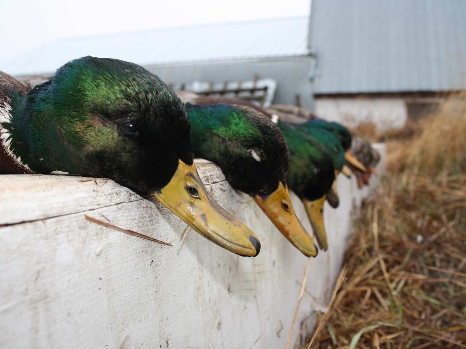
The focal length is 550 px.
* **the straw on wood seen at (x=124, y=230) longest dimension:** 4.3 cm
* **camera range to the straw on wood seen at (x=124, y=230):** 26.1 cm
